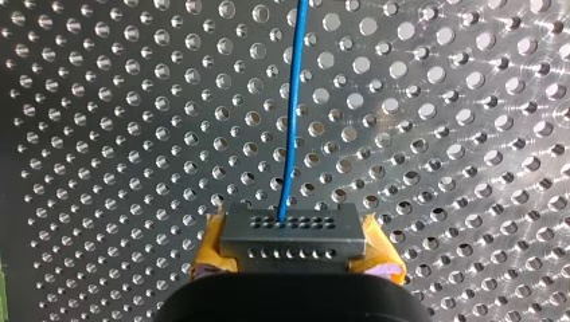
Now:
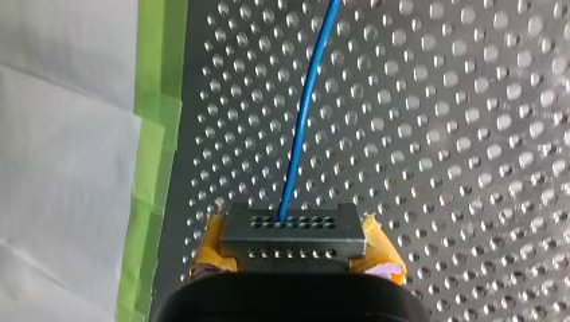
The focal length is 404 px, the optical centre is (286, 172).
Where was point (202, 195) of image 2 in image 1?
[32, 136]
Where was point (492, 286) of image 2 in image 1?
[384, 195]
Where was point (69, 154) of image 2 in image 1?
out of view
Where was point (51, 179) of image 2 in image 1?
out of view
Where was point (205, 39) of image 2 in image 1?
out of view
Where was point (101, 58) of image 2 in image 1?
out of view
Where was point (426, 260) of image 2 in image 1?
[309, 177]
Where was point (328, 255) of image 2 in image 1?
moved
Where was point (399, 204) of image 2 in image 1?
[269, 112]
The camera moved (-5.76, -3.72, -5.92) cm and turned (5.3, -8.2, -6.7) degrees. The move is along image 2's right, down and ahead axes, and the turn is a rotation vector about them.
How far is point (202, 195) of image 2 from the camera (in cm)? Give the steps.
Same point in image 1: (32, 136)
Lens distortion: small
Without the rotation = (32, 136) rotated by (-5.3, 8.2, 6.7) degrees = (111, 151)
Shift in x = 111 - 202 = -91 px
Pixels from centre = 111 - 286 = -175 px
Depth = (focal length * move right - pixels from centre * move ahead) / shift = (404 * (-5.76) - (-175) * (-5.92)) / (-91) = (-2327.04 - 1036) / (-91) = -3363.04 / (-91) = 37.0 cm
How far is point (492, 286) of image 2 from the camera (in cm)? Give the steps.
Same point in image 1: (384, 195)
Lens distortion: small
Without the rotation = (384, 195) rotated by (-5.3, 8.2, 6.7) degrees = (443, 250)
Shift in x = 443 - 492 = -49 px
Pixels from centre = 443 - 286 = 157 px
Depth = (focal length * move right - pixels from centre * move ahead) / shift = (404 * (-5.76) - 157 * (-5.92)) / (-49) = (-2327.04 - (-929.44)) / (-49) = -1397.6 / (-49) = 28.5 cm
